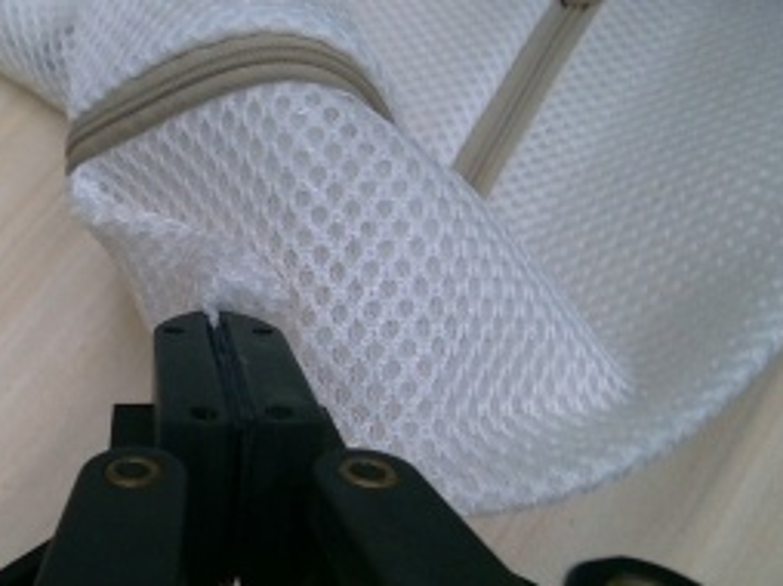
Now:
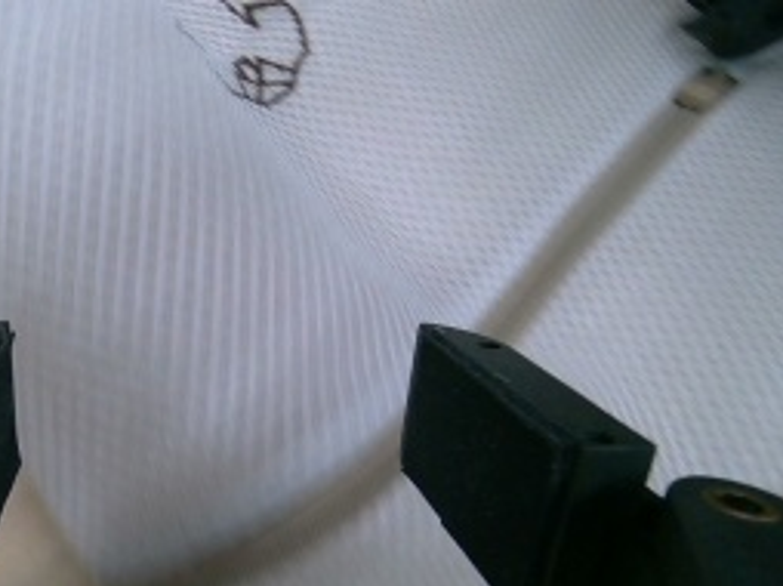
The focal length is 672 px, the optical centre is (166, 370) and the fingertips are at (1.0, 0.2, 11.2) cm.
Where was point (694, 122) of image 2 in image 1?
[584, 15]
